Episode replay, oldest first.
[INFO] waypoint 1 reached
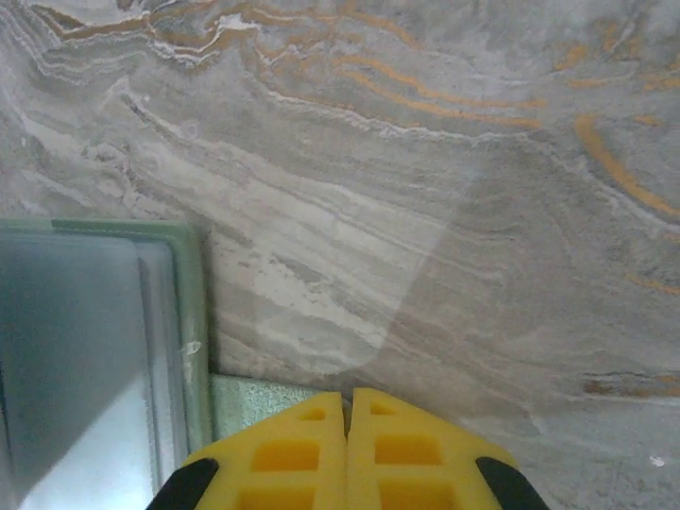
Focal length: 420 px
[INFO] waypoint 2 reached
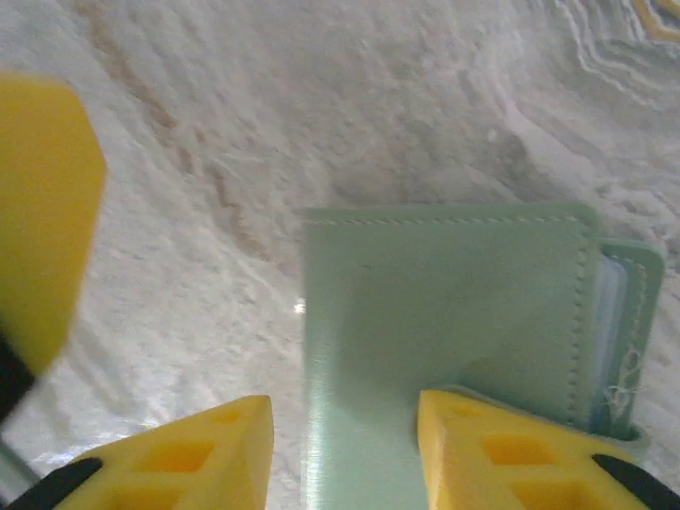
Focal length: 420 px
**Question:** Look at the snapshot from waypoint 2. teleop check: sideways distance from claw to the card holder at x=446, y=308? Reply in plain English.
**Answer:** The sideways correction needed to align the end effector with the card holder at x=446, y=308 is 2 centimeters to the right.

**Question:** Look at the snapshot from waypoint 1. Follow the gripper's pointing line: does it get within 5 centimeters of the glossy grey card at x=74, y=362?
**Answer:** No.

